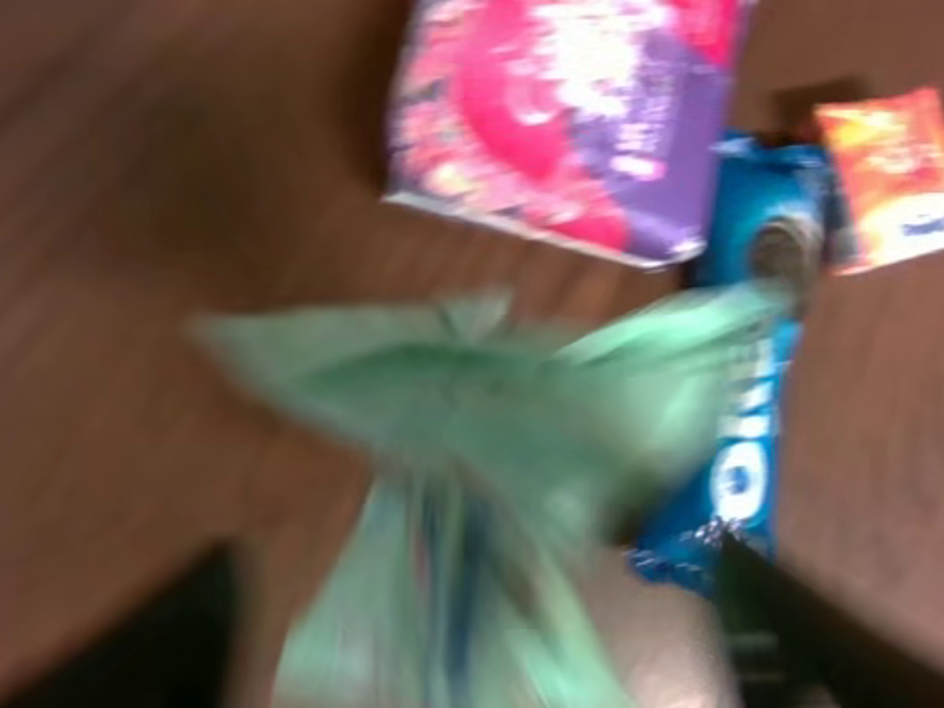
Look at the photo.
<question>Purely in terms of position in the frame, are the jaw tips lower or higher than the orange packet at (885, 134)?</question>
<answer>Lower</answer>
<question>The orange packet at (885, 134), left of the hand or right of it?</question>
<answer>Right</answer>
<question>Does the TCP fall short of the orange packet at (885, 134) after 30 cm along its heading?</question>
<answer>Nope</answer>
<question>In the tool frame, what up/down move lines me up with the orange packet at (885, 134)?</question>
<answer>Up 4.2 cm</answer>
